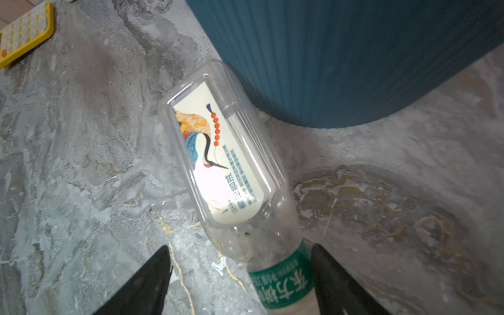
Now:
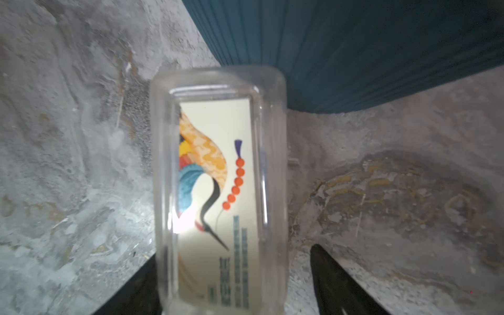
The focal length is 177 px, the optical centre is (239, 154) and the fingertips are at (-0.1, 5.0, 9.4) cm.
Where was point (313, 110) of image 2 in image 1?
[298, 123]
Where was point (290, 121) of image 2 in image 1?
[280, 129]
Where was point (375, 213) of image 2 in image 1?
[344, 217]
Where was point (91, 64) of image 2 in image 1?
[158, 79]
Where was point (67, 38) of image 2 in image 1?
[149, 63]
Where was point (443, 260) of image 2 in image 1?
[410, 278]
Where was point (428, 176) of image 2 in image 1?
[399, 193]
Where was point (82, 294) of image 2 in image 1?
[110, 232]
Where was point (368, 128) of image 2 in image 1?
[345, 143]
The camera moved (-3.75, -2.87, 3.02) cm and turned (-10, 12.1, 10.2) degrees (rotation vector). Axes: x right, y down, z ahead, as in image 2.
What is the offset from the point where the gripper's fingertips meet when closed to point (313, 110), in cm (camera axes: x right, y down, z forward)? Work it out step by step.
Match in image 1: (298, 123)
Lens distortion: small
Corrected for the turn = (298, 123) rotated by (10, -12.1, -10.2) degrees = (252, 85)
Parallax in x = 252 − 313 = -61 px
Pixels from centre = 252 − 239 = 13 px
Depth = (focal length × move right − pixels from centre × move ahead) ÷ parallax = (177 × (-3.75) − 13 × 3.02) ÷ (-61) = (-663.75 − 39.26) ÷ (-61) = -703.01 ÷ (-61) = 11.5 cm
Right of the camera ≈ 4.8 cm
Down from the camera ≈ -2.7 cm
Offset = (right, down, depth) − fingertips = (4.8, -2.7, 11.5) − (-0.1, 5.0, 9.4) = (4.9, -7.7, 2.1) cm
Between the fingers? no
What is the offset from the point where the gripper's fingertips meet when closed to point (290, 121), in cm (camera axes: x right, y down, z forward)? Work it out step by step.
Match in image 1: (280, 129)
Lens distortion: small
Corrected for the turn = (280, 129) rotated by (10, -12.1, -10.2) degrees = (235, 94)
Parallax in x = 235 − 290 = -55 px
Pixels from centre = 235 − 239 = -4 px
Depth = (focal length × move right − pixels from centre × move ahead) ÷ parallax = (177 × (-3.75) − (-4) × 3.02) ÷ (-55) = (-663.75 − (-12.08)) ÷ (-55) = -651.67 ÷ (-55) = 11.8 cm
Right of the camera = (x − centre x) × depth ÷ focal length = (290 − 239) × 11.8 ÷ 177 = 3.4 cm
Down from the camera = (y − centre y) × depth ÷ focal length = (121 − 154) × 11.8 ÷ 177 = -2.2 cm
Offset = (right, down, depth) − fingertips = (3.4, -2.2, 11.8) − (-0.1, 5.0, 9.4) = (3.5, -7.2, 2.4) cm
Between the fingers? no
